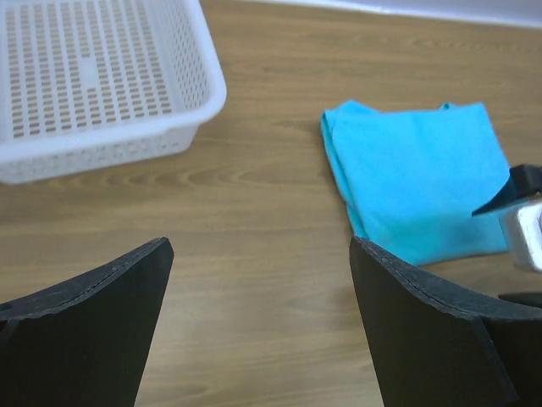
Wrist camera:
Out of the t-shirt at 415,182 and point 467,342, the one further from the camera is the t-shirt at 415,182.
Of point 283,151 and point 89,334, the one with the larger depth is point 283,151.
The direct distance between the t-shirt at 415,182 and point 89,334 works out to 0.386 m.
From where the picture was taken, point 134,375 is about 0.110 m away.
The z-distance from the camera to point 483,178 is 0.413 m.
